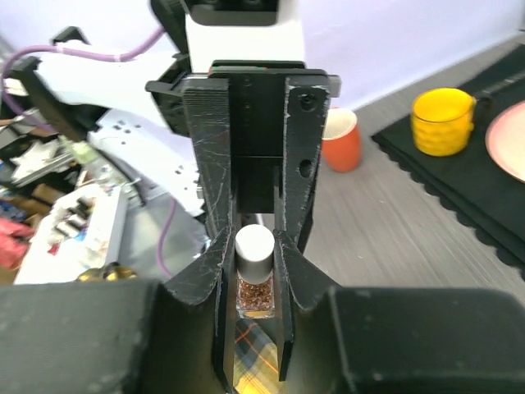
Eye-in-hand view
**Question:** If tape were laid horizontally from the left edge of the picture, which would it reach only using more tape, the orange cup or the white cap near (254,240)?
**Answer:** The orange cup.

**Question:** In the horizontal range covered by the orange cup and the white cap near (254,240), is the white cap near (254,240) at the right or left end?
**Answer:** Left.

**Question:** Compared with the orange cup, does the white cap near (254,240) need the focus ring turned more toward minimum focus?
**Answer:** Yes.

